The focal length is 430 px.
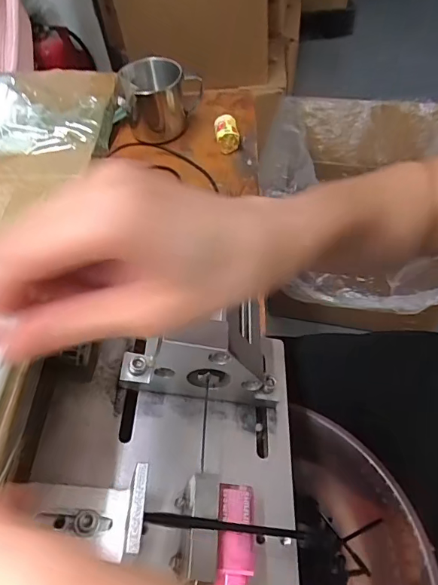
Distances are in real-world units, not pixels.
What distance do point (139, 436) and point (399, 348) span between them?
0.352 m

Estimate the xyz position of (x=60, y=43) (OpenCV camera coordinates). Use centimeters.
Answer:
(-58.3, -91.6, 158.6)

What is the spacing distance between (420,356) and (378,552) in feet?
0.720

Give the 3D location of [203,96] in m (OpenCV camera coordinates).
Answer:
(-0.020, -0.248, 0.546)

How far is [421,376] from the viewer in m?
0.484

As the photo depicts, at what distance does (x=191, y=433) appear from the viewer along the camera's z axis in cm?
27.6

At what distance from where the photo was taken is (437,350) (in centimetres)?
48.7

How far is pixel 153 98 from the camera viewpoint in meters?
0.472

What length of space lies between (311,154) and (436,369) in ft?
2.445

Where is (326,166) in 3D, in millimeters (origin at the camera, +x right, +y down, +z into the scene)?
(287, -335, 1144)

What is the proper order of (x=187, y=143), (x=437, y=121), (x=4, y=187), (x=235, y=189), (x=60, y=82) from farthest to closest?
(x=437, y=121)
(x=187, y=143)
(x=235, y=189)
(x=60, y=82)
(x=4, y=187)

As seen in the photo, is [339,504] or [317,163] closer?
[339,504]

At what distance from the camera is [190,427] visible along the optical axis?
27.8 cm

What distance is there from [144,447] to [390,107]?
1.025m

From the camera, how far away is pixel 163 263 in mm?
148

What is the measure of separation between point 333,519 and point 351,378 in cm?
17.4

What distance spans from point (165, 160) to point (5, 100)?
0.721 feet

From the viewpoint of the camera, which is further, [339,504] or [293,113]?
[293,113]

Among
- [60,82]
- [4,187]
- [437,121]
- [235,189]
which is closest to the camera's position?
[4,187]

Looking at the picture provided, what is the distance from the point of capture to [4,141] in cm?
28.3

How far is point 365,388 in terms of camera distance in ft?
1.655

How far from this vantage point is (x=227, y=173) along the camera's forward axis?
0.474 metres

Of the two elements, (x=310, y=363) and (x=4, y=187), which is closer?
(x=4, y=187)
